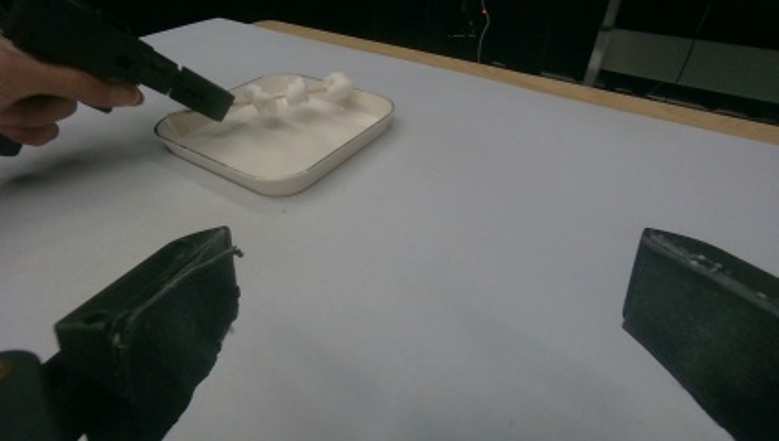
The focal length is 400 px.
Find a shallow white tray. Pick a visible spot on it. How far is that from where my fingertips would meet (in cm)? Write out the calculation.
Where the fingertips would meet: at (420, 243), depth ≈ 11.2 cm
Shallow white tray: at (270, 151), depth ≈ 31.0 cm
Forward = object depth - fingertip depth = 31.0 - 11.2 = 19.8 cm
Right of the fingertips ≈ -10.0 cm
Down from the fingertips ≈ -6.0 cm
Total distance = sqrt(forward^2 + right^2 + down^2) = sqrt(19.8^2 + (-10.0)^2 + (-6.0)^2) = 23.0 cm
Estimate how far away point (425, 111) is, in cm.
36.6
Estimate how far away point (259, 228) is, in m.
0.241
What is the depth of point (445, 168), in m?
0.293
